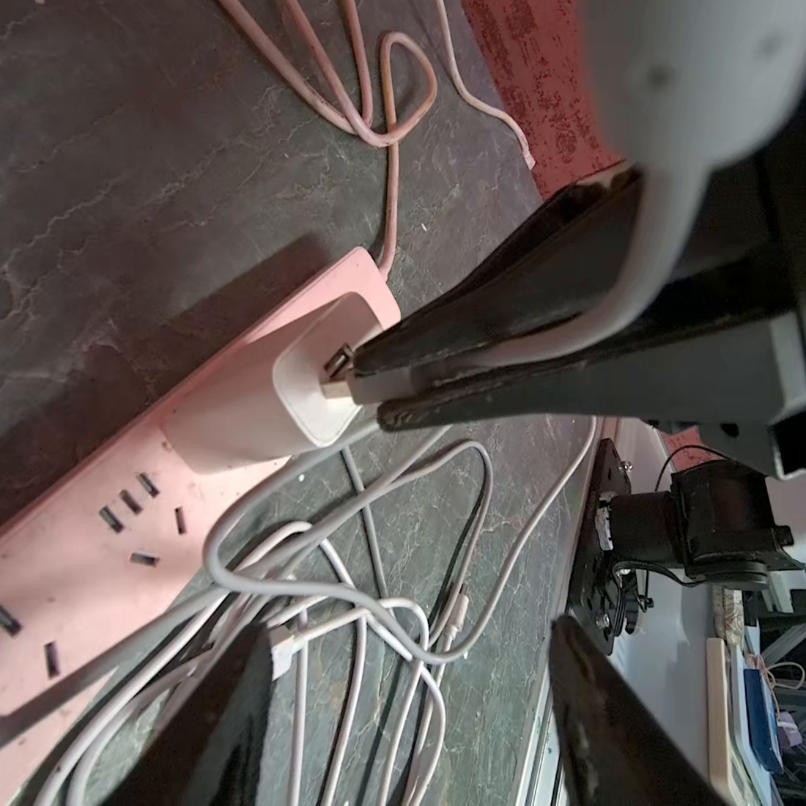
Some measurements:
Work out how the tool tip must move in its own frame to touch the white charger @ column 258, row 415.

left 3.9 cm / up 2.0 cm / forward 4.5 cm

You're trying to reach the small plug @ column 334, row 386. Move left or right?

left

How far does the TCP still need to travel forward to reach the level of the small plug @ column 334, row 386?

around 5.1 cm

need the TCP aimed at the small plug @ column 334, row 386, camera frame up or down?

up

